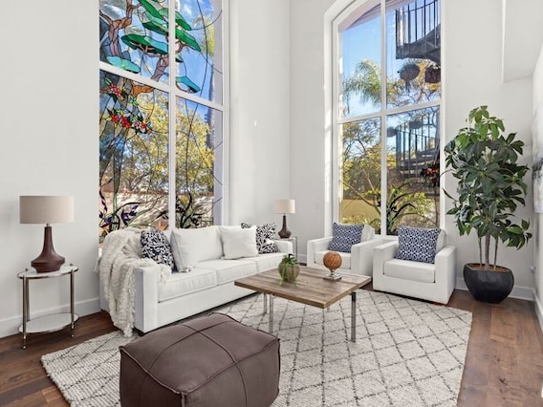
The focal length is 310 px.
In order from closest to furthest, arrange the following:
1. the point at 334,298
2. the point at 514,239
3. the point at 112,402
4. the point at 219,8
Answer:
the point at 112,402 < the point at 334,298 < the point at 514,239 < the point at 219,8

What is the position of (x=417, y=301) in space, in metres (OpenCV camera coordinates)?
(1.65, 1.11, 3.41)

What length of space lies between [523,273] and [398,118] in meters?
2.64

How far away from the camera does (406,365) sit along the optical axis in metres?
2.09

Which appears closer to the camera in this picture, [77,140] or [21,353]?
[21,353]

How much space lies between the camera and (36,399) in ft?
5.96

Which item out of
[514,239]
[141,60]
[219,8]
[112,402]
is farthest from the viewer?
[219,8]

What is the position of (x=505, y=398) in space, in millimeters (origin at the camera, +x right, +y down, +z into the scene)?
(1359, 1135, 1734)

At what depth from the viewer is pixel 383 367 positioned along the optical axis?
2076mm

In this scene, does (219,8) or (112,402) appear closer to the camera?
(112,402)

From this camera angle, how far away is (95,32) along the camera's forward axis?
10.6ft

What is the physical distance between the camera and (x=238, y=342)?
5.35 ft

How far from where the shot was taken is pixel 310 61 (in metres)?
5.56

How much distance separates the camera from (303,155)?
563 centimetres

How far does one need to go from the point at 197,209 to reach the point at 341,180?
2.55 meters

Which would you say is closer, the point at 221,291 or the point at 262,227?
the point at 221,291

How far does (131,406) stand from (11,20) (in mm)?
3236

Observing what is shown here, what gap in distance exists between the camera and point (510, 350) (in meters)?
2.28

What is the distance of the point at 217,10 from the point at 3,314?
4.72 meters

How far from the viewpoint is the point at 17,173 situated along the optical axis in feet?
9.02

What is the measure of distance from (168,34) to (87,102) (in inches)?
62.9

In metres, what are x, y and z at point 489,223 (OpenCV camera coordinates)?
(2.34, 0.21, 3.20)

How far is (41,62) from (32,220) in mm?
1486
